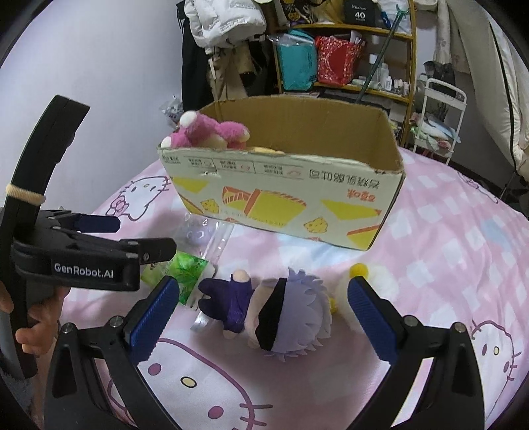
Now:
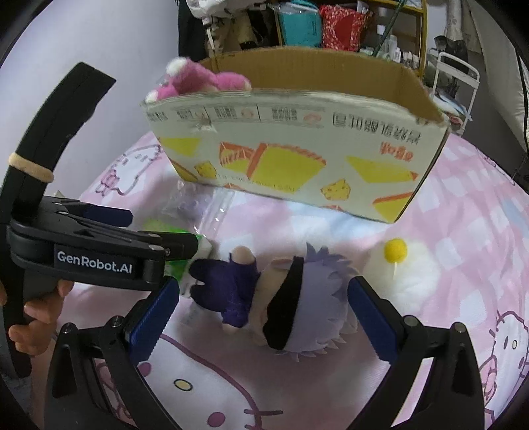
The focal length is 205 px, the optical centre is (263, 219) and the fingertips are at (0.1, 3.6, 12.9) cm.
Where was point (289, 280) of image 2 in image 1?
[275, 294]
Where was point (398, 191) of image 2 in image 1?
[366, 225]
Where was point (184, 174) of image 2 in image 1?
[191, 208]
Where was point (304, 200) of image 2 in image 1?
[290, 233]
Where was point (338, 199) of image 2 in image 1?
[318, 232]
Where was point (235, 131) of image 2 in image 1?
[236, 178]
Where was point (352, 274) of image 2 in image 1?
[324, 290]
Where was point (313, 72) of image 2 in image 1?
[302, 118]
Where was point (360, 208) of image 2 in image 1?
[336, 239]
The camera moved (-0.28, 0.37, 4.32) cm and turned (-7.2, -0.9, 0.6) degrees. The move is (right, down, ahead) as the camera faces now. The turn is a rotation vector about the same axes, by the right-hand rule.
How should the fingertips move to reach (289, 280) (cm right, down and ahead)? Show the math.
In image 1: (275, 294)
Lens distortion: too large to triangulate
Depth ≈ 11.0 cm
Right of the camera ≈ 1.5 cm
Down from the camera ≈ 3.4 cm
Offset = (right, down, depth) - fingertips = (1.5, 3.4, 11.0) - (0.1, 3.6, 12.9) = (1.4, -0.2, -1.9) cm
Is that point where the fingertips would close? yes
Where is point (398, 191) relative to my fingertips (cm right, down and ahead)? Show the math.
In image 1: (366, 225)
Lens distortion: too large to triangulate
Depth ≈ 13.2 cm
Right of the camera ≈ 10.4 cm
Down from the camera ≈ -2.2 cm
Offset = (right, down, depth) - fingertips = (10.4, -2.2, 13.2) - (0.1, 3.6, 12.9) = (10.3, -5.8, 0.3) cm
Is that point where the fingertips would close? no
